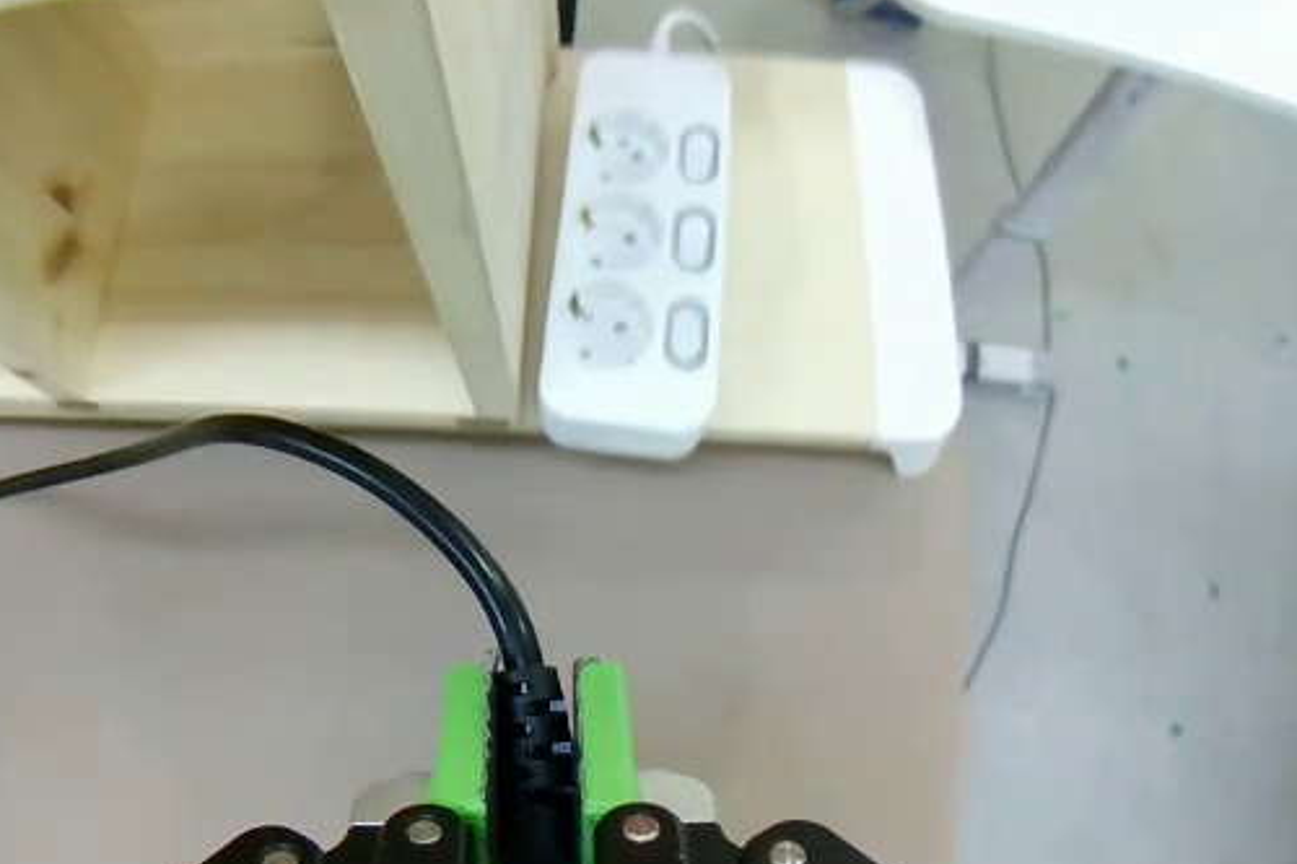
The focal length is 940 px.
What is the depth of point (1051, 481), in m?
1.298
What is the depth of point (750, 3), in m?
1.554
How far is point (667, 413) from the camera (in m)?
0.355
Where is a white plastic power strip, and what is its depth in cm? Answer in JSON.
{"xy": [631, 336], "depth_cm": 36.3}
